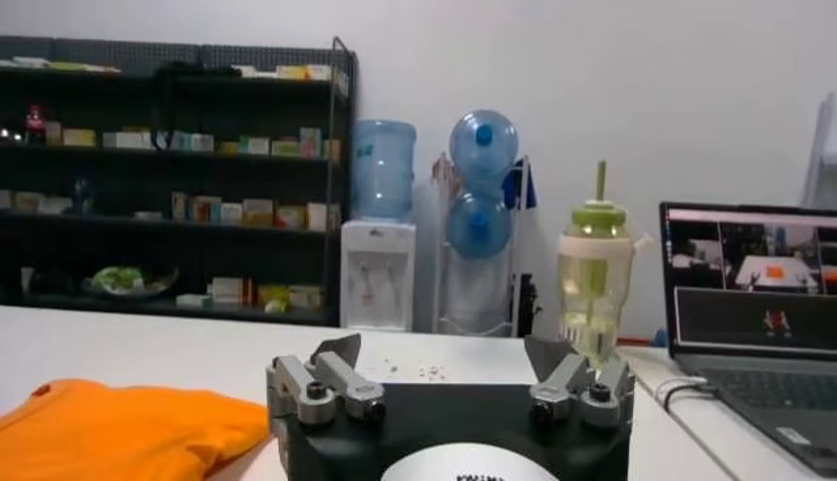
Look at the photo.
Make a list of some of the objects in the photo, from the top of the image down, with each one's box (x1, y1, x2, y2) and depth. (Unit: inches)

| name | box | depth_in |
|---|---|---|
| black shelf | [0, 68, 347, 102] | 75.9 |
| red soda bottle | [25, 105, 46, 145] | 72.8 |
| blue water jug | [450, 110, 518, 187] | 62.2 |
| blue water jug | [352, 120, 416, 221] | 69.0 |
| black shelf | [0, 144, 330, 169] | 82.9 |
| white bottle rack | [433, 154, 530, 337] | 82.6 |
| green plastic water bottle | [558, 161, 634, 367] | 23.4 |
| blue water jug | [446, 191, 511, 259] | 63.8 |
| black laptop | [660, 203, 837, 477] | 26.1 |
| white water dispenser | [340, 221, 416, 332] | 67.9 |
| black shelf | [21, 294, 331, 327] | 74.7 |
| orange cloth | [0, 379, 268, 481] | 16.0 |

